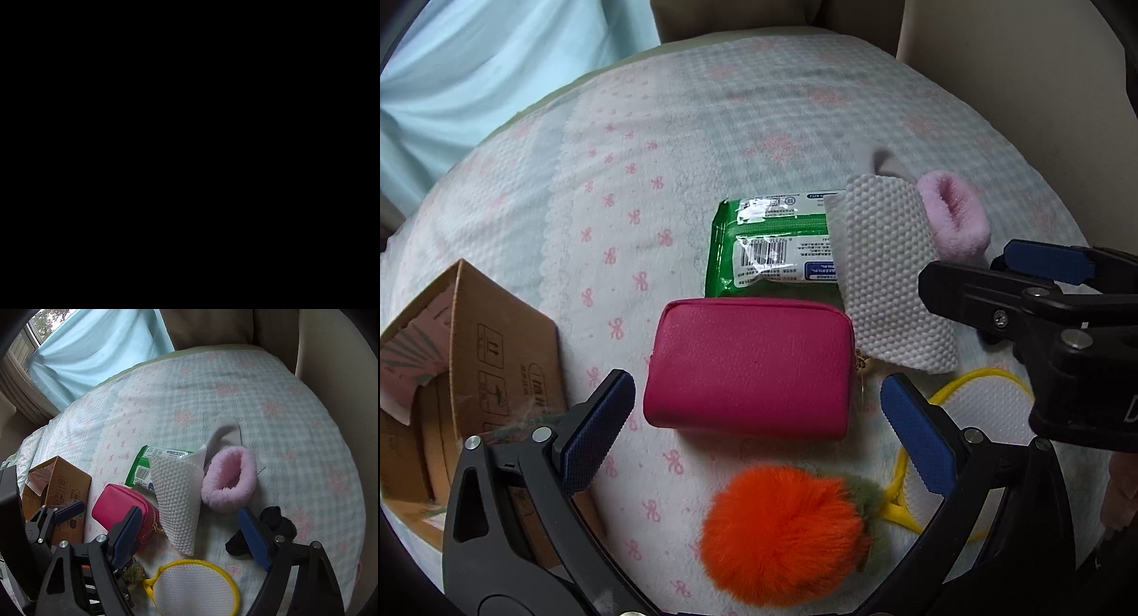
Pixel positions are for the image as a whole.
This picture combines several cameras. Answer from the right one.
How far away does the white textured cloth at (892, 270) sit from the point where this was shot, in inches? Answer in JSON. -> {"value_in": 5.3}
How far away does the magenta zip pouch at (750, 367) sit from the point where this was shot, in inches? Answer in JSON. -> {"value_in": 4.8}
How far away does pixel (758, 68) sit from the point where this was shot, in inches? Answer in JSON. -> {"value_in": 12.2}
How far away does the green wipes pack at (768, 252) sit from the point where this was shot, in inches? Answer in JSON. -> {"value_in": 6.6}
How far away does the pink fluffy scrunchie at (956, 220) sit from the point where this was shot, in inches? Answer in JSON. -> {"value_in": 5.7}
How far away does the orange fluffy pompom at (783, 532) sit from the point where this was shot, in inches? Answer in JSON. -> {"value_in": 3.1}
